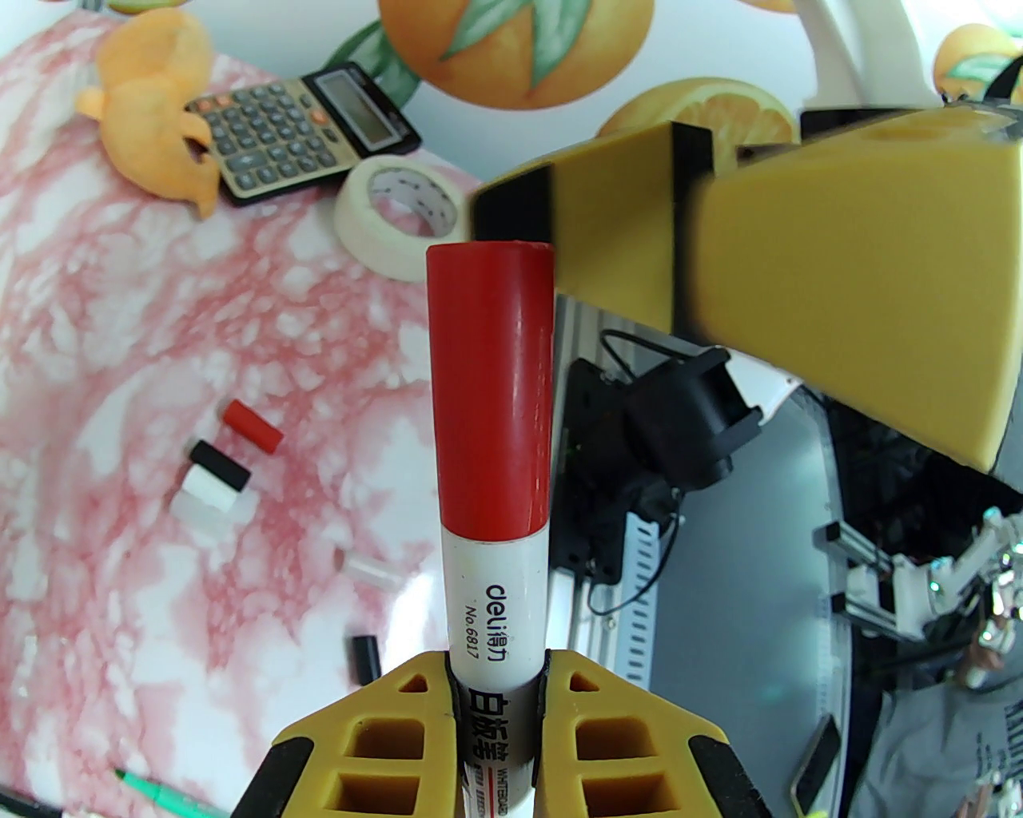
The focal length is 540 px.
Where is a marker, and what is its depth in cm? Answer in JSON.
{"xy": [488, 291], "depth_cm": 6.0}
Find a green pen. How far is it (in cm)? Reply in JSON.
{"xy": [176, 802], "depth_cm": 17.4}
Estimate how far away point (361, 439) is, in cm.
34.3
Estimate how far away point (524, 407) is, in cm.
6.5
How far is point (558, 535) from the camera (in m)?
0.389
